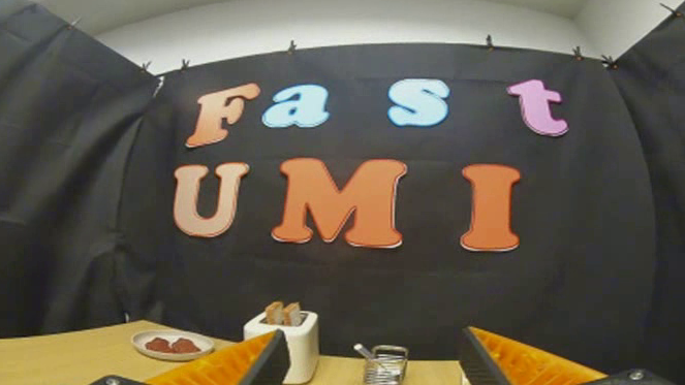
Of the white toaster near (x=297, y=346) and the point at (x=574, y=374), which is a longer way from the camera?
Answer: The white toaster near (x=297, y=346)
need distance the small plate near (x=170, y=346) to the white toaster near (x=297, y=346)
Use m.
Answer: 0.390 metres
Need depth of the small plate near (x=170, y=346) from the camera. Use m.
Answer: 0.682 metres
How far back from the lens is the point at (x=289, y=247)? Use m.
Answer: 0.915 metres
The point at (x=578, y=204) and the point at (x=363, y=51): which is further from the camera?
Answer: The point at (x=363, y=51)
More than 2 metres between the camera and the point at (x=178, y=88)? (Y/N)
Answer: N
what's the real distance the point at (x=535, y=170) to the point at (x=178, y=88)
Use m.
Answer: 1.287 metres
